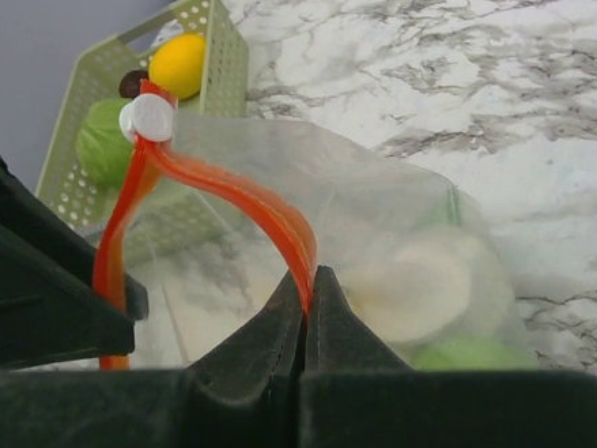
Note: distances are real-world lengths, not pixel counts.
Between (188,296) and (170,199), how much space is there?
0.306 feet

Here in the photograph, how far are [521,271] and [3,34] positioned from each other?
666 millimetres

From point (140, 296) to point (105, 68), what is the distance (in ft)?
1.756

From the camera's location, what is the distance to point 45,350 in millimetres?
193

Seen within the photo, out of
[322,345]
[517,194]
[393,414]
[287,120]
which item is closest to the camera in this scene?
[393,414]

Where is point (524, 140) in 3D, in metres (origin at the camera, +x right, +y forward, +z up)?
(0.179, 0.409, 0.066)

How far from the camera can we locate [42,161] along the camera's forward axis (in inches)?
28.98

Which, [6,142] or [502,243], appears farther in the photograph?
[6,142]

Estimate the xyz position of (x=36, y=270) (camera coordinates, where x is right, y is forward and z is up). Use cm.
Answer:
(-8.8, 18.5, -1.5)

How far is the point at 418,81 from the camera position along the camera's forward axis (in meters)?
0.493

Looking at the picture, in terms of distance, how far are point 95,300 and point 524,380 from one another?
0.183 meters

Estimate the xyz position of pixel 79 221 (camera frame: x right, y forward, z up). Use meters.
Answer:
(-0.238, 0.597, 0.003)

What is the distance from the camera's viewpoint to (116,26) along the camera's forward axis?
793mm

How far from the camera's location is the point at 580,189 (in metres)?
0.369

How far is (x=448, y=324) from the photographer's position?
10.51 inches

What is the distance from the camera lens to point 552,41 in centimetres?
44.0

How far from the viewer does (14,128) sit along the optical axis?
2.308 feet

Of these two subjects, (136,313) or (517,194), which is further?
(517,194)

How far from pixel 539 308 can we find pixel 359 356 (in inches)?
11.98

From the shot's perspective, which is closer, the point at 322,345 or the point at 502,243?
the point at 322,345

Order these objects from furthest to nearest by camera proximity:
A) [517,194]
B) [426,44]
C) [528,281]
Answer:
1. [426,44]
2. [517,194]
3. [528,281]

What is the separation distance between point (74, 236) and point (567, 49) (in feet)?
1.336

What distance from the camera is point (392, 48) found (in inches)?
20.90
